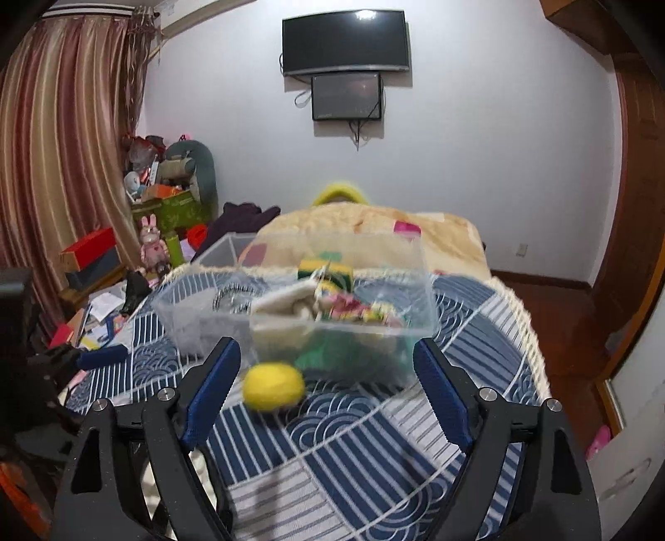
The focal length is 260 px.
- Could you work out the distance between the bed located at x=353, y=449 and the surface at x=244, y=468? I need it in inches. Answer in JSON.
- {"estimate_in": 3.2}
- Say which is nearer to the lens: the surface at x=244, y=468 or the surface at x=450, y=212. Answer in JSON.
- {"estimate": "surface at x=244, y=468"}
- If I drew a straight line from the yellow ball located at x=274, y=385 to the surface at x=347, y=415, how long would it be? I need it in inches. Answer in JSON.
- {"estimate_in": 2.5}
